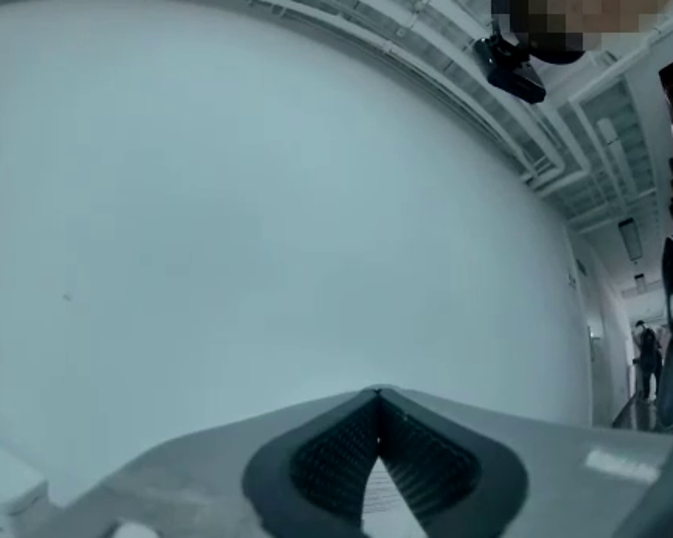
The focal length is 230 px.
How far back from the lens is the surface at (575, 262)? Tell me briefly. Approximately 154.1 centimetres.
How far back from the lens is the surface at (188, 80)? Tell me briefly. Approximately 59.3 centimetres.
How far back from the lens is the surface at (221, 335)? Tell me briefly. Approximately 44.4 centimetres.
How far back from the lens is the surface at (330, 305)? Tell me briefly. Approximately 54.7 centimetres.
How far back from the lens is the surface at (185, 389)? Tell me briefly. Approximately 38.7 centimetres.
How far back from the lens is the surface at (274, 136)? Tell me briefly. Approximately 64.5 centimetres.
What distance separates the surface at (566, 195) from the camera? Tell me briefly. About 161.6 centimetres from the camera.
